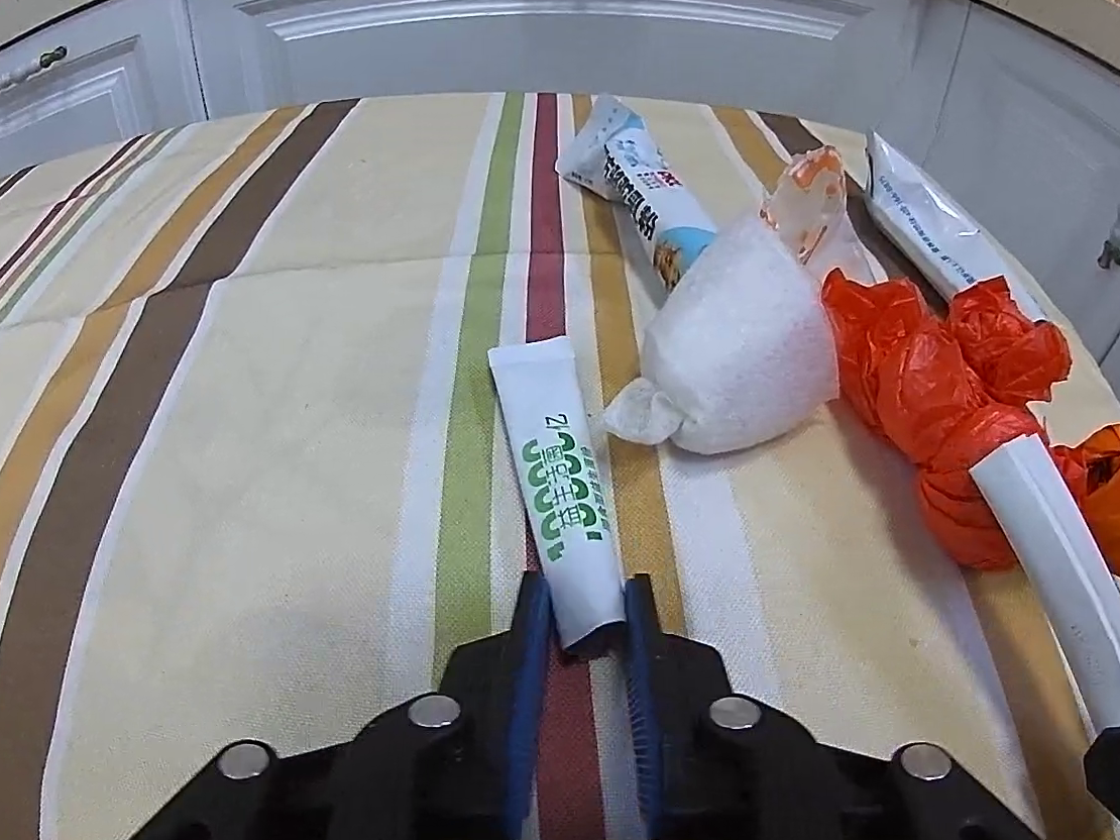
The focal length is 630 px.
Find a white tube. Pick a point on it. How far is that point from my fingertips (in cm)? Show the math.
Where the fingertips would meet: at (588, 604), depth: about 13.1 cm
White tube: at (538, 388), depth: about 15.9 cm
Forward = object depth - fingertip depth = 15.9 - 13.1 = 2.8 cm
Right of the fingertips: about -1.3 cm
Down from the fingertips: about -4.9 cm
Total distance = sqrt(forward^2 + right^2 + down^2) = sqrt(2.8^2 + (-1.3)^2 + (-4.9)^2) = 5.8 cm
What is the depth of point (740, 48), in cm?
54.9
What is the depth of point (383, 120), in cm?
30.8
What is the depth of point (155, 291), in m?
0.195
